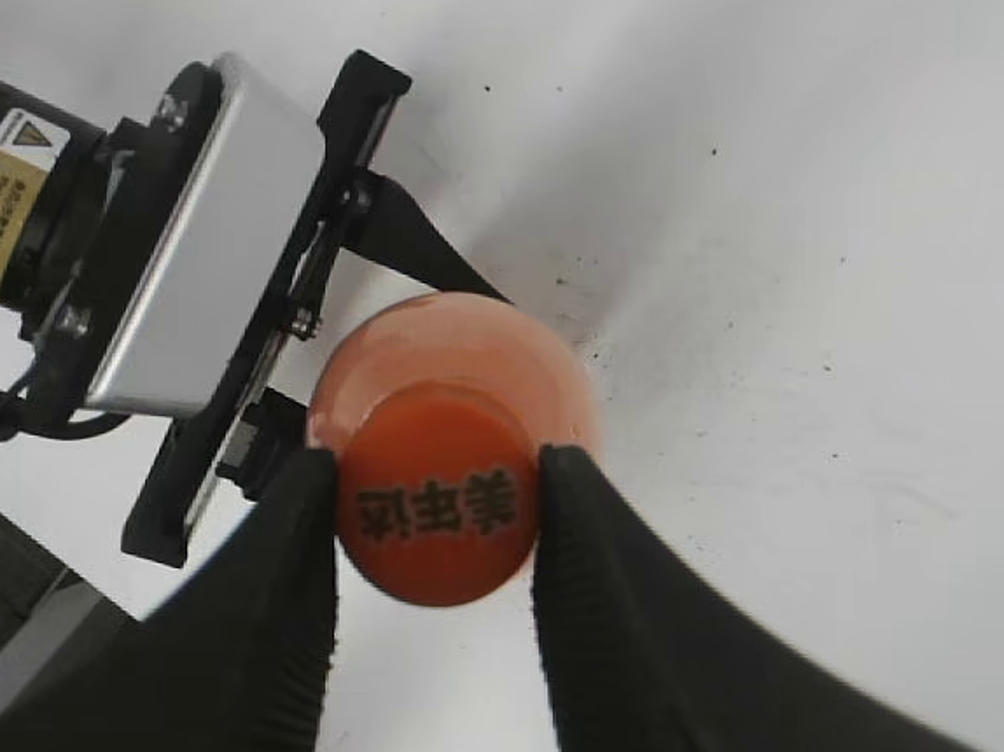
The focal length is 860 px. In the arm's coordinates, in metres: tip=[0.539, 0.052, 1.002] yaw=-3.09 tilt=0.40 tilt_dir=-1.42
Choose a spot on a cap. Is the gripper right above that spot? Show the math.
Cap: pixel (439, 515)
Spot straight below the gripper: (439, 514)
Offset right in the picture ≈ 0.000 m
Offset up in the picture ≈ 0.001 m
Picture right, in the arm's axes = (cos(yaw), sin(yaw)) = (cos(-3.09), sin(-3.09)) = (-0.999, -0.052)
Picture up, in the arm's axes = (-sin(yaw), cos(yaw)) = (0.052, -0.999)
Move = offset right × picture right + offset up × picture up = 0.000 × (-0.999, -0.052) + 0.001 × (0.052, -0.999) = (0.000, -0.001) m
Goal = tip + move = (0.539, 0.052) + (0.000, -0.001) = (0.539, 0.051) m
Length of the move = √(0.000² + (-0.001)²) = 0.001 m
Lined up (within 0.02 m)? 0.001 < 0.02, so yes
